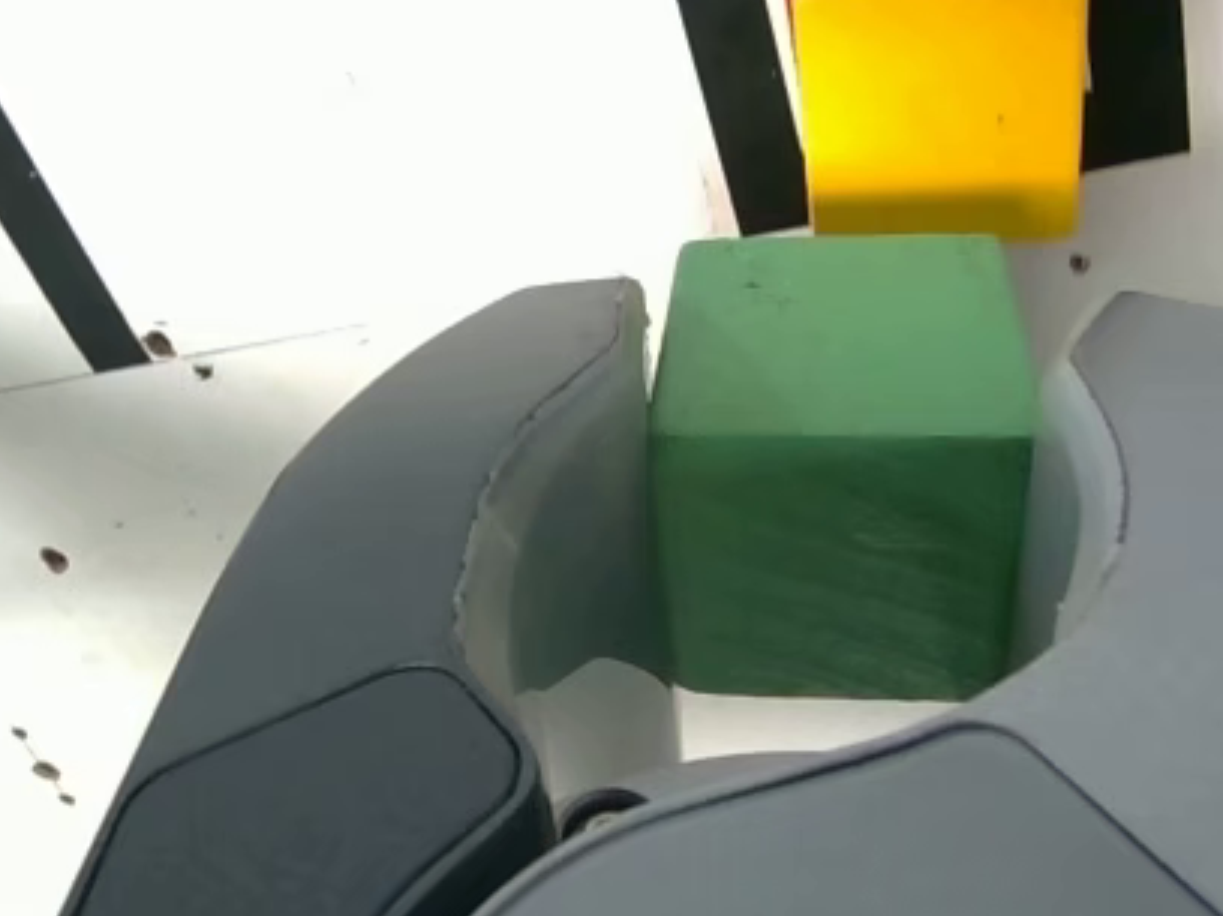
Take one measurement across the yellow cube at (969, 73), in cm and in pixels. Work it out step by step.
Physical span ≈ 3.9 cm
Endpoints: (800, 73), (1083, 73)
Apparent span = 1083 - 800 = 283 px
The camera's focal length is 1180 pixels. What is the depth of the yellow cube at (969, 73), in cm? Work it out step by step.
Distance = focal length * physical span / apparent span = 1180 * 3.9 / 283 = 16.3 cm
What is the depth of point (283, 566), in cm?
8.6
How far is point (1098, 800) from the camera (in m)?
0.059
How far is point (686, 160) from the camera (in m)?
0.265
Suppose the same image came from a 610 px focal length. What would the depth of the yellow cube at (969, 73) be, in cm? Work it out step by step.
Distance = focal length * physical span / apparent span = 610 * 3.9 / 283 = 8.4 cm
